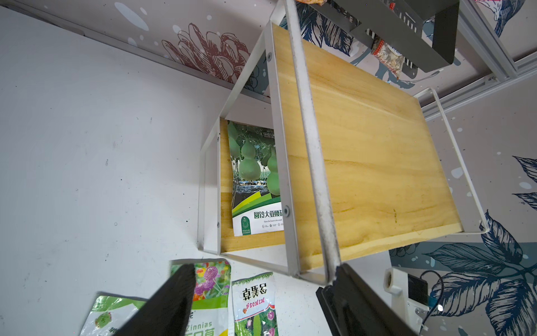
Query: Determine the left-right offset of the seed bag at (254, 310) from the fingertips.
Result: Left: 2.3 cm.
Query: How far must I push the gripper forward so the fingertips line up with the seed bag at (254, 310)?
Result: 16.7 cm.
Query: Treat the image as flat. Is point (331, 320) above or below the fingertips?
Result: Below.
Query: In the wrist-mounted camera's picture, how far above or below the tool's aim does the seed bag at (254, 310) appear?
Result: Down: 36.0 cm.
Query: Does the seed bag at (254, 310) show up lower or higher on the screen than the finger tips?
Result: Lower.
